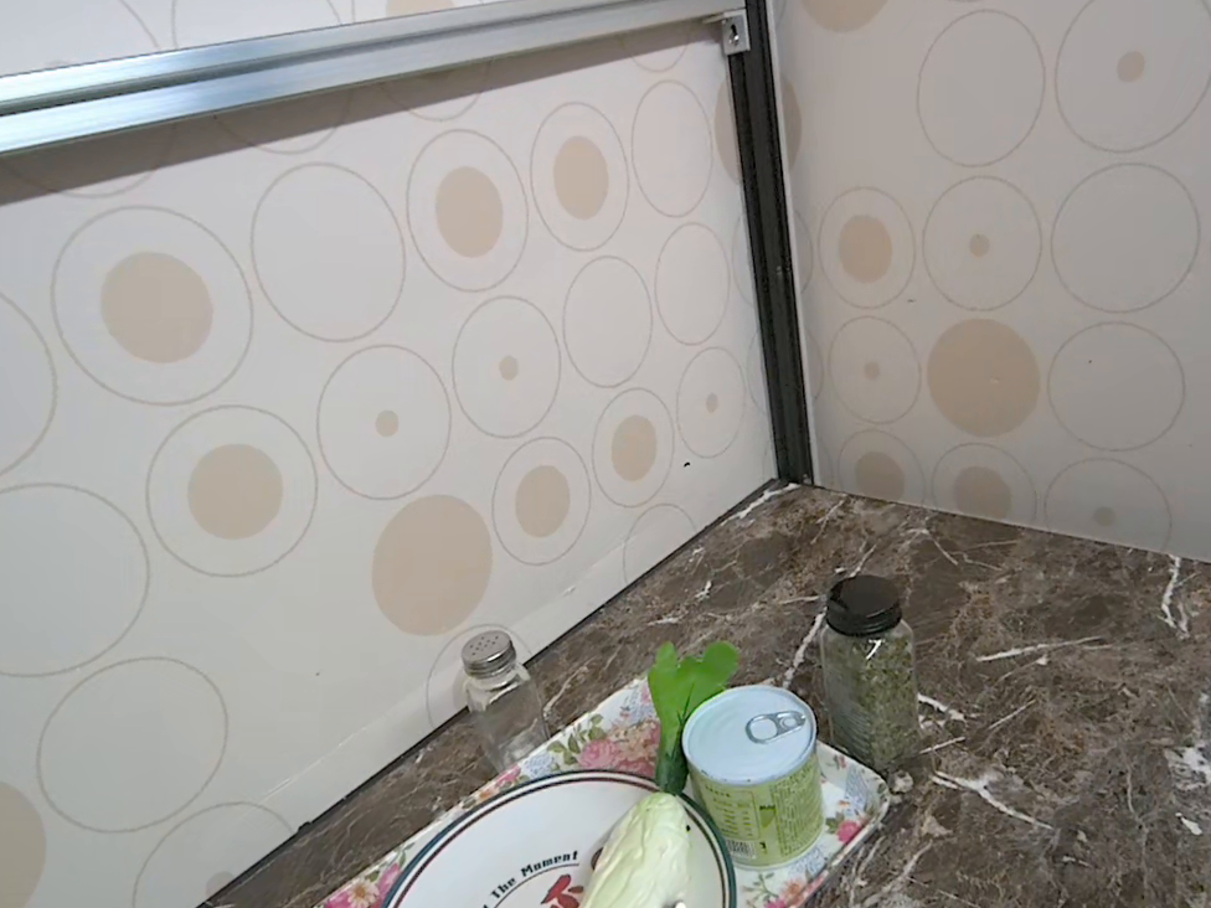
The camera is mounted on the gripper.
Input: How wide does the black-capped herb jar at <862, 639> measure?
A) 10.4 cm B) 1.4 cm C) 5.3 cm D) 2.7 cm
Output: C
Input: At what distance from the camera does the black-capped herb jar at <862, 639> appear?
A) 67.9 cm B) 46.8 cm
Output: B
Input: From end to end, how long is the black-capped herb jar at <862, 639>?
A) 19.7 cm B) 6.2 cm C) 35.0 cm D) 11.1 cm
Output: D
